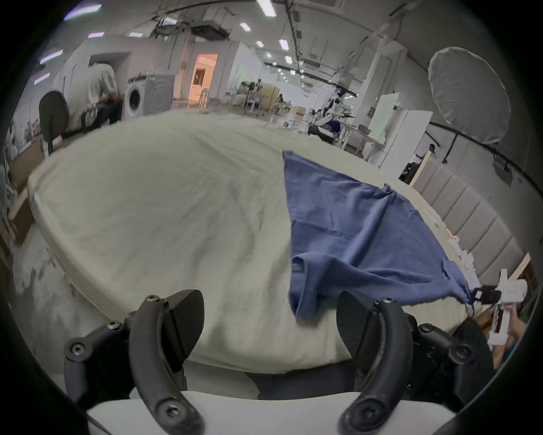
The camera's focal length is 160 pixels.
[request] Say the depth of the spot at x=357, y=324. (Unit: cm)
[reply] 6.8 centimeters
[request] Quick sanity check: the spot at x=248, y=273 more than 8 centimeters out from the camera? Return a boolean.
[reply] True
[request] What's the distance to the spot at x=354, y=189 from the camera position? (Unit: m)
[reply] 0.393 meters
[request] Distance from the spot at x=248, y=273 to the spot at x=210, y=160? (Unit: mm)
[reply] 260 millimeters
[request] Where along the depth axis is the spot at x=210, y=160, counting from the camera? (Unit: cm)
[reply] 31.2 centimeters
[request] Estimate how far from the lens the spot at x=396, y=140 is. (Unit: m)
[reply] 2.508 meters
